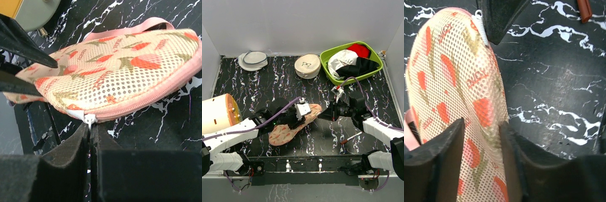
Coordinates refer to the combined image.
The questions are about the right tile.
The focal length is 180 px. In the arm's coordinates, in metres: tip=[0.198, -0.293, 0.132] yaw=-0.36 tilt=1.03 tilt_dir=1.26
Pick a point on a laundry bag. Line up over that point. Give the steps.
Laundry bag: pixel (456, 75)
Where the gripper would land: (481, 125)
Error right in the image ≈ -0.021 m
Error up in the image ≈ 0.040 m
Image right, in the arm's axes = (cos(yaw), sin(yaw)) = (cos(-0.36), sin(-0.36)) = (0.936, -0.352)
Image up, in the arm's axes = (-sin(yaw), cos(yaw)) = (0.352, 0.936)
Move = error right · image right + error up · image up = -0.021 · (0.936, -0.352) + 0.040 · (0.352, 0.936) = (-0.006, 0.045) m
New position = tip + move = (0.198, -0.293) + (-0.006, 0.045) = (0.192, -0.248) m
Length of the move = √((-0.006)² + 0.045²) = 0.045 m
Lined up before the move (within 0.02 m)? 0.045 ≥ 0.02, so no
